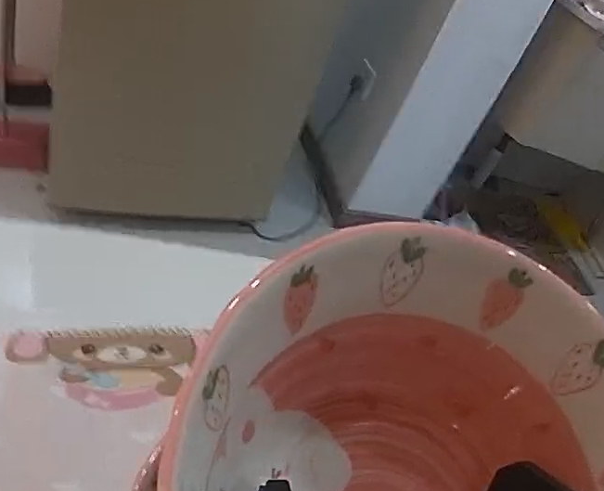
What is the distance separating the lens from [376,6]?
1.42 m

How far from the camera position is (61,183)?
115.5 cm

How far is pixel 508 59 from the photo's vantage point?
1.26 metres

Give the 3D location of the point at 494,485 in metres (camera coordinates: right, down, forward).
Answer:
(0.051, 0.058, 0.130)

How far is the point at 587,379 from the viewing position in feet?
0.43

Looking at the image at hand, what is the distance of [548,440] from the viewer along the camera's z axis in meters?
0.14

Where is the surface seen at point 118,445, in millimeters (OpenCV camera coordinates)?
(-71, 76, 202)

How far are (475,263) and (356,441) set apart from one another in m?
0.05

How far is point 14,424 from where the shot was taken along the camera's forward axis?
0.19m

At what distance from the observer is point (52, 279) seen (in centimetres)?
24.8

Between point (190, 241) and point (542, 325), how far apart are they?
1227 mm

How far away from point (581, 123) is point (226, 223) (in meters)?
1.01

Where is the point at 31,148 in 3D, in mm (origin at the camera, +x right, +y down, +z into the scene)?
(-642, -255, 1262)

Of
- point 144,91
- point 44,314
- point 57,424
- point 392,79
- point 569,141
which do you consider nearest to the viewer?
point 57,424

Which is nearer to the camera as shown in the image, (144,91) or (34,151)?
(144,91)

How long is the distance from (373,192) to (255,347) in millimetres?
1428

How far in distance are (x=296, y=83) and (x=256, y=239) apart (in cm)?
43.6

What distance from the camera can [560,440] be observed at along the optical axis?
0.441 feet

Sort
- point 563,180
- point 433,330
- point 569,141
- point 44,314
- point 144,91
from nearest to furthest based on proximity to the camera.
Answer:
point 433,330, point 44,314, point 144,91, point 569,141, point 563,180

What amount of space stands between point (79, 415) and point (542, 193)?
2.35 m

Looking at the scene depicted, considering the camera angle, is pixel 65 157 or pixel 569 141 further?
pixel 569 141

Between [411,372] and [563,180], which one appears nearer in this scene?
[411,372]

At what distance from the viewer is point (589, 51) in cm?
123.4
